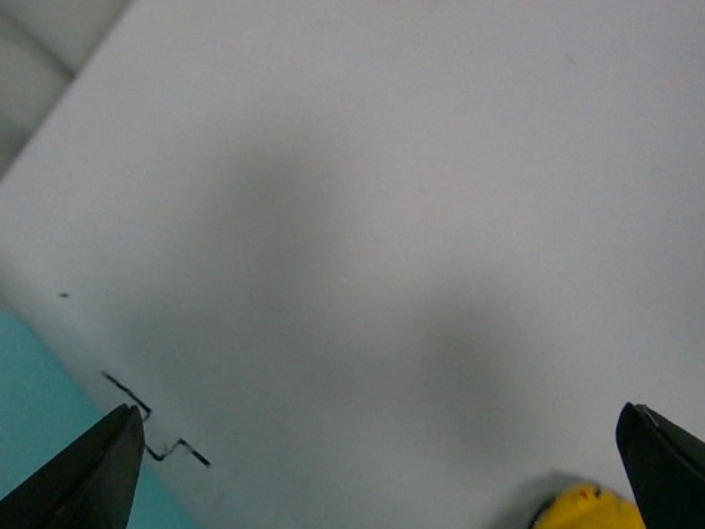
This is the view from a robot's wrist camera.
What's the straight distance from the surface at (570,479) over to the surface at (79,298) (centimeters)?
I'd say 23.6 centimetres.

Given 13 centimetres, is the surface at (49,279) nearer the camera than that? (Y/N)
N

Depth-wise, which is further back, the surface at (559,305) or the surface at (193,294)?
It would be the surface at (193,294).

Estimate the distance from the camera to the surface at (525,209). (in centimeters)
24.9 centimetres from the camera.

